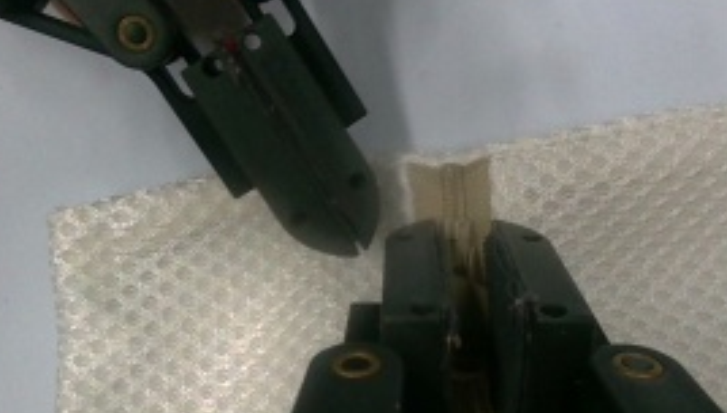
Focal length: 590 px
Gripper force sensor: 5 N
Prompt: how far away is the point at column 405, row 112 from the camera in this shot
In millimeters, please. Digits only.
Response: 135

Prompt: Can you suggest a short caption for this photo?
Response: Two robot grippers over a textured mesh fabric

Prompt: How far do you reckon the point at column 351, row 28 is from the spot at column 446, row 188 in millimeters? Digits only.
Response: 58

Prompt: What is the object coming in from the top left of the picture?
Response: It is another robot gripper with its pointed jaws closed.

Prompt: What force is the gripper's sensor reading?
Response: 5 N

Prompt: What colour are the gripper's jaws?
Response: Dark green to black

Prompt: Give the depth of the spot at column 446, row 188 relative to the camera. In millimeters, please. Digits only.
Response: 107

